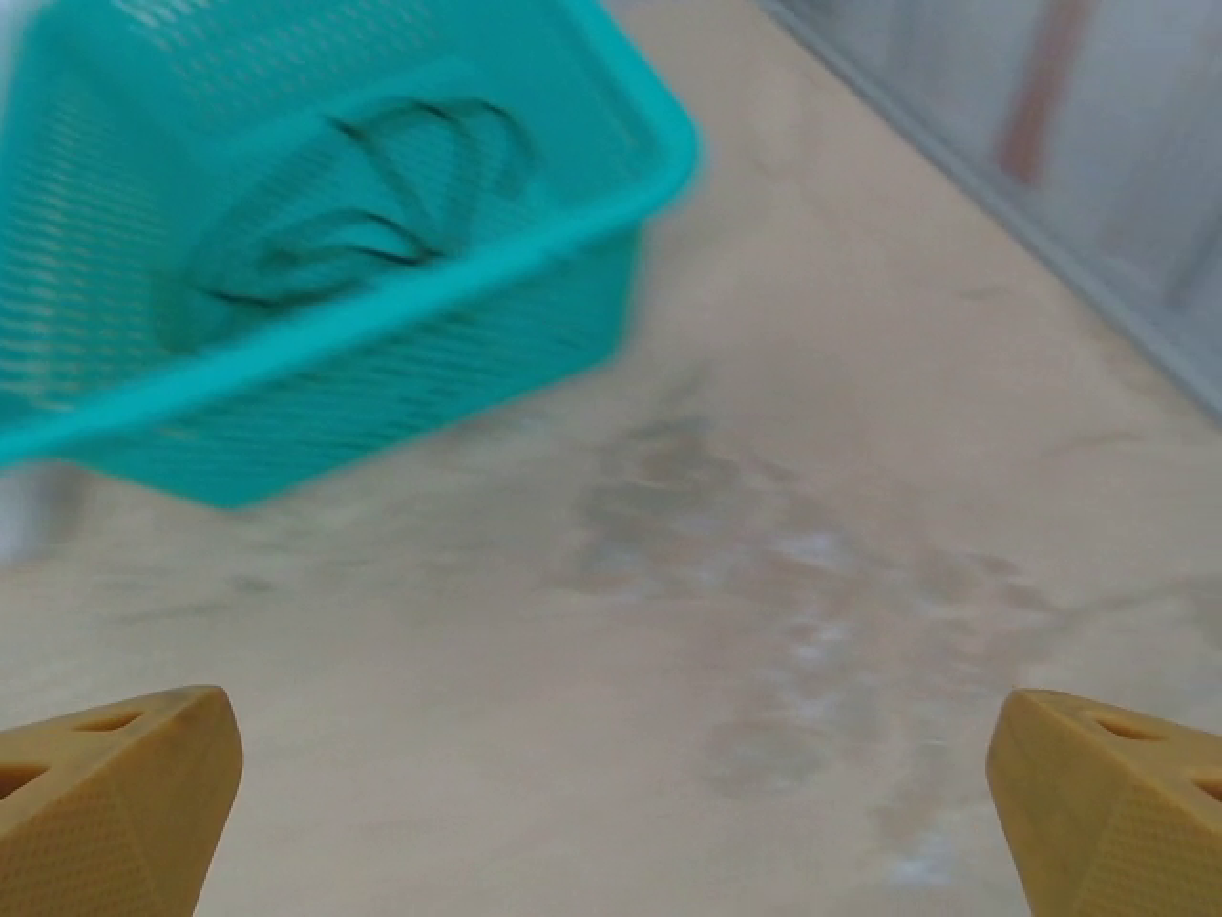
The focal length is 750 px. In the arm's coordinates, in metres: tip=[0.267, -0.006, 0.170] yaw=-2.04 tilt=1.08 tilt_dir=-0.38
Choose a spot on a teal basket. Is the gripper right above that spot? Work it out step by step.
Teal basket: pixel (312, 230)
Going straight down, the gripper lands at: (702, 869)
Offset right in the image ≈ -0.193 m
Offset up in the image ≈ 0.309 m
Image right, in the arm's axes = (cos(yaw), sin(yaw)) = (cos(-2.04), sin(-2.04)) = (-0.452, -0.892)
Image up, in the arm's axes = (-sin(yaw), cos(yaw)) = (0.892, -0.452)
Move = offset right × image right + offset up × image up = -0.193 × (-0.452, -0.892) + 0.309 × (0.892, -0.452) = (0.363, 0.032) m
Goal = tip + move = (0.267, -0.006) + (0.363, 0.032) = (0.630, 0.026) m
Length of the move = √(0.363² + 0.032²) = 0.364 m
Lined up (within 0.02 m)? 0.364 ≥ 0.02, so no
